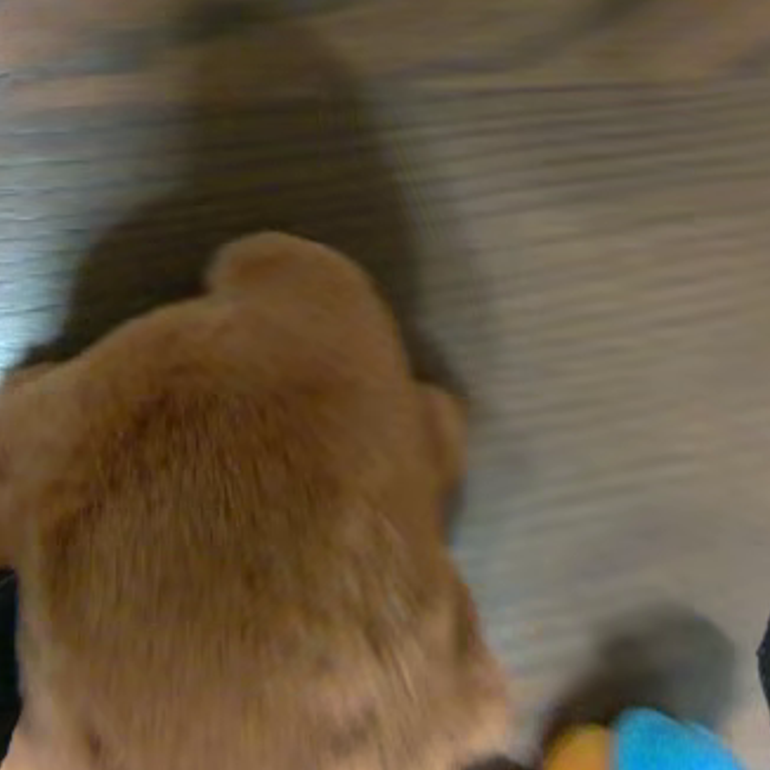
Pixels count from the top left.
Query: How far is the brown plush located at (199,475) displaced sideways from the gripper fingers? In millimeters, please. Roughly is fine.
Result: Left 24 mm.
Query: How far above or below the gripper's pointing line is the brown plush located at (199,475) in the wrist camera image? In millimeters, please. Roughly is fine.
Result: Up 17 mm.
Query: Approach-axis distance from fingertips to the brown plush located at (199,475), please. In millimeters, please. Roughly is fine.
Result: 12 mm.
